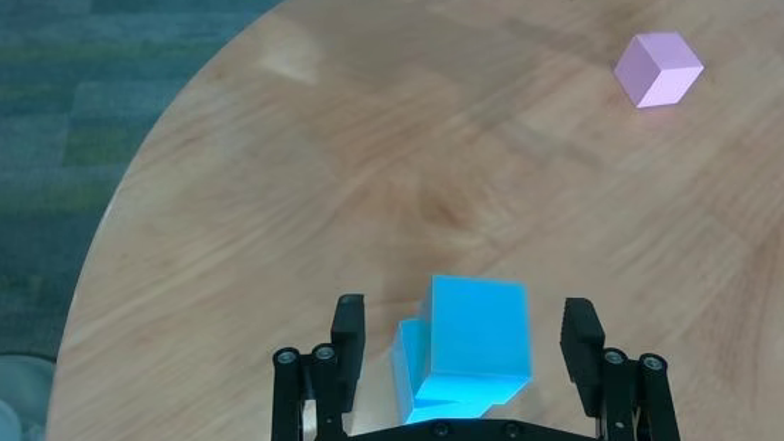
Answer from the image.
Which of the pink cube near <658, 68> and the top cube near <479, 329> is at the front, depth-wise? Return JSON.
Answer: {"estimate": "top cube"}
